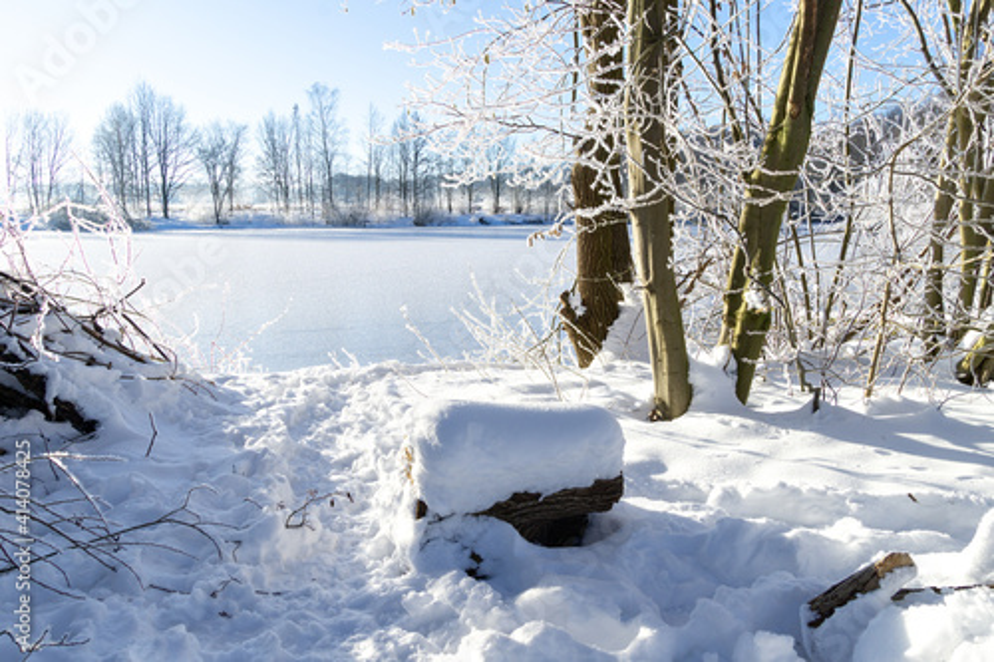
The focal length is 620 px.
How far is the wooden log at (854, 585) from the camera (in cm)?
177.6
